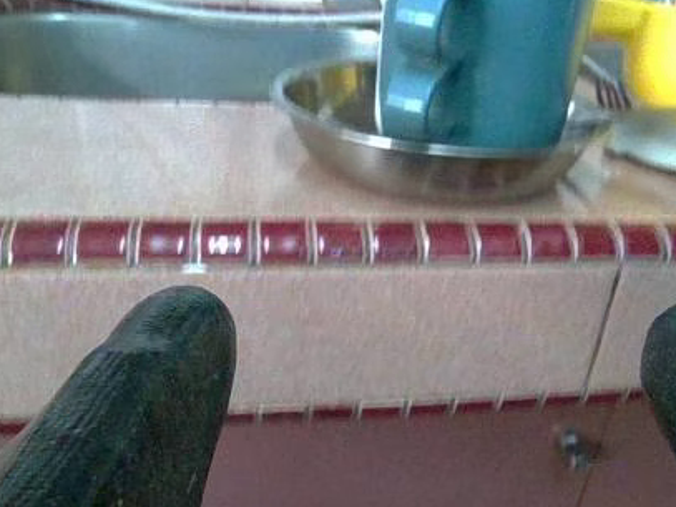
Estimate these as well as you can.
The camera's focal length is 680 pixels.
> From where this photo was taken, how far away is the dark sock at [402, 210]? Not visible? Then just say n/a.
n/a
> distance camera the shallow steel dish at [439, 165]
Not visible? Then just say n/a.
23.8 cm.
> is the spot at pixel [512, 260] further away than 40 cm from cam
No.
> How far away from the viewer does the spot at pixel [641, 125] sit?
32.4 cm.
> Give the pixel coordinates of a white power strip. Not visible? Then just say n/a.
n/a
